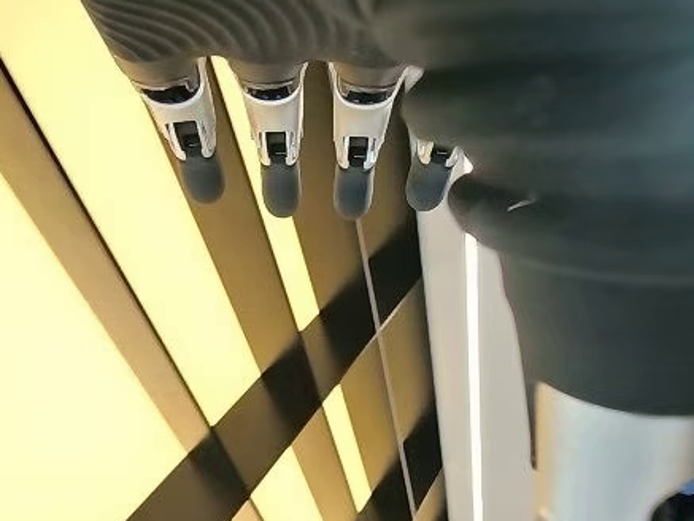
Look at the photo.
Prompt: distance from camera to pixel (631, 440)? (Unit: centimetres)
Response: Close to 8.4 centimetres.

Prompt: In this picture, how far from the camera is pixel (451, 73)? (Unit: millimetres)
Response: Maybe 64 millimetres.

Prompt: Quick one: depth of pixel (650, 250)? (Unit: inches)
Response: Pixel (650, 250) sits about 2.5 inches away.

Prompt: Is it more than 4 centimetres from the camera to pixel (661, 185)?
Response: yes

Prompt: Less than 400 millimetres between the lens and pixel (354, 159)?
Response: yes

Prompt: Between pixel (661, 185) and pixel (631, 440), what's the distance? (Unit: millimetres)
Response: The distance is about 47 millimetres.

